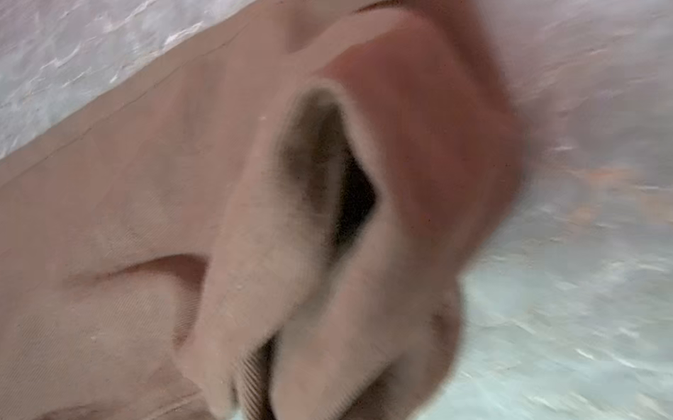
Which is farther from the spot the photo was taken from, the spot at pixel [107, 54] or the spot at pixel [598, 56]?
It would be the spot at pixel [107, 54].

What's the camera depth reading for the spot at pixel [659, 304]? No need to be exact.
Roughly 16 cm.

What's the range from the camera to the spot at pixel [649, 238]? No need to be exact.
The spot at pixel [649, 238] sits about 17 cm away.

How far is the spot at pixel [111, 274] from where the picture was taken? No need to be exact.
Approximately 33 cm.

